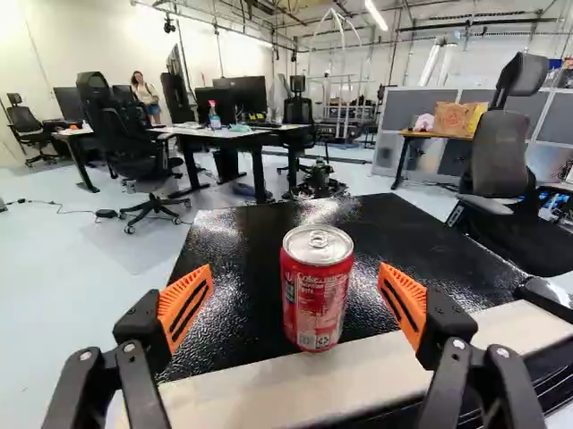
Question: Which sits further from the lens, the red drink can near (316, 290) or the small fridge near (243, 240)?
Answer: The small fridge is more distant.

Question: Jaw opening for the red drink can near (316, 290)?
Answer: 0.051 meters wide.

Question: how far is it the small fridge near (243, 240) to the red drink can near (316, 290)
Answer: Straight line: 0.225 meters.

